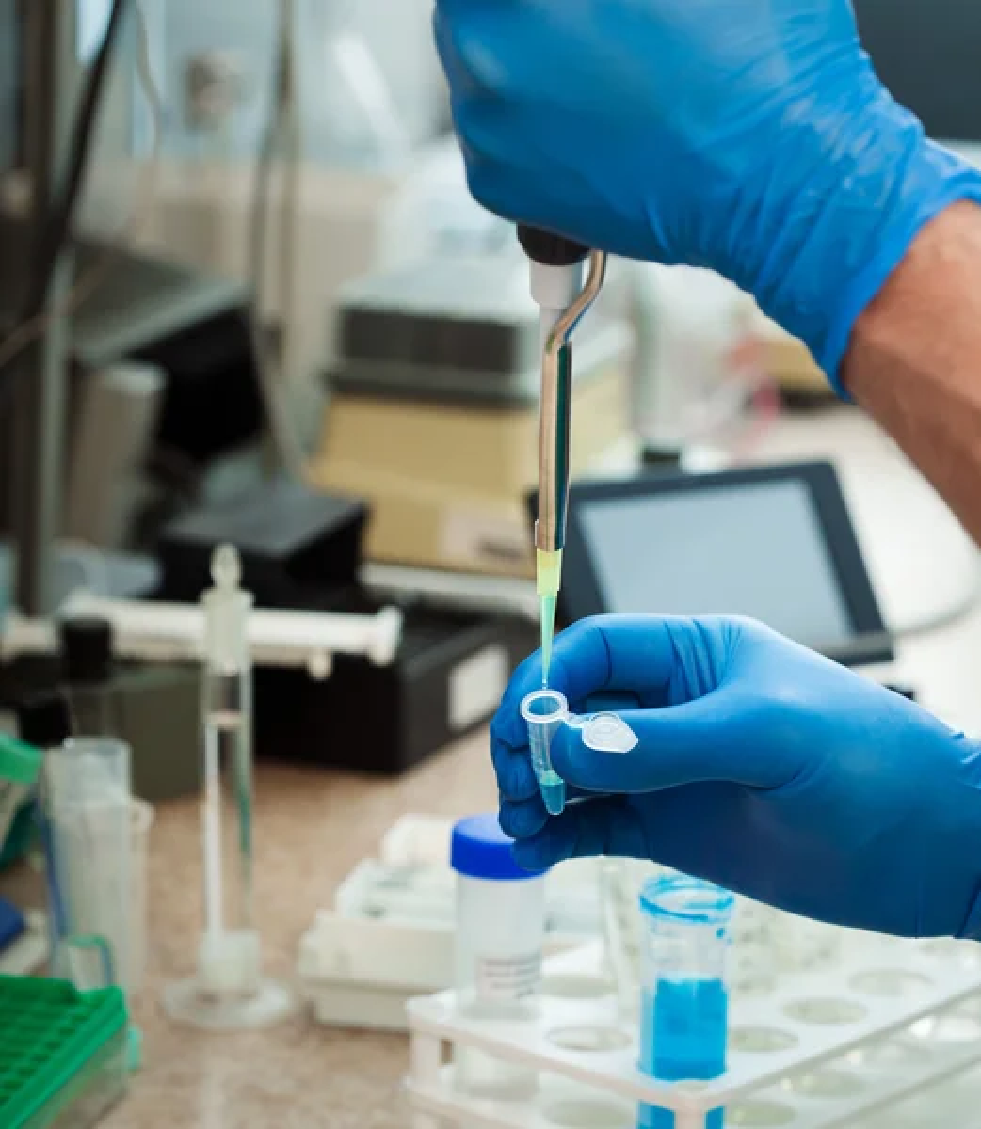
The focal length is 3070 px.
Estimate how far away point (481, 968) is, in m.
1.165
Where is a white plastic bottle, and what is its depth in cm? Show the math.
Pixel: (496, 951)
Opposite edges: (492, 815), (499, 1097)
Size in pixels = sqrt((499 - 492)^2 + (1097 - 815)^2) = 282 px
Real size: about 10.7 cm
Distance from the camera = focal length * real size / size in pixels = 3070 * 10.7 / 282 = 116.5 cm
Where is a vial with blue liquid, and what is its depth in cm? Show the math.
Pixel: (684, 986)
Opposite edges: (673, 1128), (688, 877)
Size in pixels = sqrt((688 - 673)^2 + (1128 - 877)^2) = 251 px
Real size: about 9.1 cm
Distance from the camera = focal length * real size / size in pixels = 3070 * 9.1 / 251 = 111.3 cm
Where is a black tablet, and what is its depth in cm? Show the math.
Pixel: (727, 554)
Opposite edges: (569, 527), (867, 576)
Size in pixels = sqrt((867 - 569)^2 + (576 - 527)^2) = 302 px
Real size: about 14.5 cm
Distance from the camera = focal length * real size / size in pixels = 3070 * 14.5 / 302 = 147.4 cm
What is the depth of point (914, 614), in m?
1.870
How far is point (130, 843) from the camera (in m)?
1.271
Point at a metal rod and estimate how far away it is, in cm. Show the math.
Pixel: (558, 416)
Opposite edges: (543, 548), (595, 251)
Size in pixels = sqrt((595 - 543)^2 + (548 - 251)^2) = 302 px
Real size: about 9.8 cm
Distance from the camera = focal length * real size / size in pixels = 3070 * 9.8 / 302 = 99.6 cm
